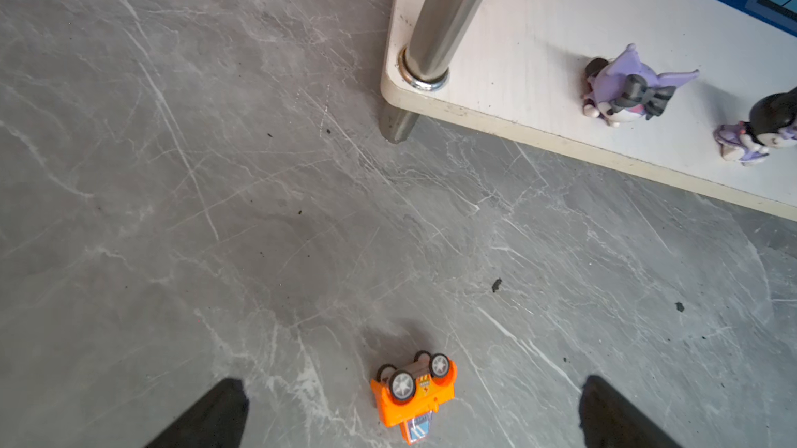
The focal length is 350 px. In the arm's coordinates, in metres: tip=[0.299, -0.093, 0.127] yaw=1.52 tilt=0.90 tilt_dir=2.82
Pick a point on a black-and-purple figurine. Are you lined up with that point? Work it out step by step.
Black-and-purple figurine: pixel (784, 122)
Going straight down, the gripper lands at: (344, 376)
Error right in the picture: about 0.250 m
Error up in the picture: about 0.135 m
Picture right, in the arm's axes = (cos(yaw), sin(yaw)) = (cos(1.52), sin(1.52)) = (0.051, 0.999)
Picture up, in the arm's axes = (-sin(yaw), cos(yaw)) = (-0.999, 0.051)
Move = error right * picture right + error up * picture up = 0.250 * (0.051, 0.999) + 0.135 * (-0.999, 0.051) = (-0.122, 0.257) m
Goal = tip + move = (0.299, -0.093) + (-0.122, 0.257) = (0.177, 0.164) m
Length of the move = sqrt((-0.122)^2 + 0.257^2) = 0.284 m
Lined up (within 0.02 m)? 0.284 >= 0.02, so no
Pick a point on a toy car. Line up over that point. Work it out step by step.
Toy car: pixel (412, 389)
Going straight down, the gripper lands at: (344, 376)
Error right in the picture: about 0.029 m
Error up in the picture: about -0.005 m
Picture right, in the arm's axes = (cos(yaw), sin(yaw)) = (cos(1.52), sin(1.52)) = (0.051, 0.999)
Picture up, in the arm's axes = (-sin(yaw), cos(yaw)) = (-0.999, 0.051)
Move = error right * picture right + error up * picture up = 0.029 * (0.051, 0.999) + (-0.005) * (-0.999, 0.051) = (0.006, 0.029) m
Goal = tip + move = (0.299, -0.093) + (0.006, 0.029) = (0.305, -0.064) m
Length of the move = sqrt(0.006^2 + 0.029^2) = 0.030 m
Lined up before the move (within 0.02 m)? 0.030 >= 0.02, so no
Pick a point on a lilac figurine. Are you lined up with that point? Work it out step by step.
Lilac figurine: pixel (629, 94)
Going straight down, the gripper lands at: (344, 376)
Error right in the picture: about 0.129 m
Error up in the picture: about 0.132 m
Picture right, in the arm's axes = (cos(yaw), sin(yaw)) = (cos(1.52), sin(1.52)) = (0.051, 0.999)
Picture up, in the arm's axes = (-sin(yaw), cos(yaw)) = (-0.999, 0.051)
Move = error right * picture right + error up * picture up = 0.129 * (0.051, 0.999) + 0.132 * (-0.999, 0.051) = (-0.125, 0.136) m
Goal = tip + move = (0.299, -0.093) + (-0.125, 0.136) = (0.174, 0.043) m
Length of the move = sqrt((-0.125)^2 + 0.136^2) = 0.185 m
Lined up (within 0.02 m)? 0.185 >= 0.02, so no
